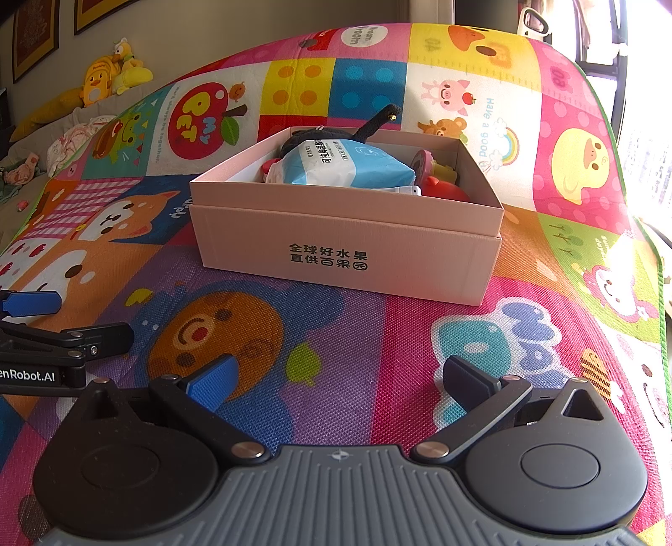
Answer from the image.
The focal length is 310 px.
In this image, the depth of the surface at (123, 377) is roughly 14 cm.
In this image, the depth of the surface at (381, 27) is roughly 37 cm.
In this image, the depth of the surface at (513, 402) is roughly 7 cm.
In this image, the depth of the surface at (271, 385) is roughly 15 cm.
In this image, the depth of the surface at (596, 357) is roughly 15 cm.
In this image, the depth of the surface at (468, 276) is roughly 18 cm.
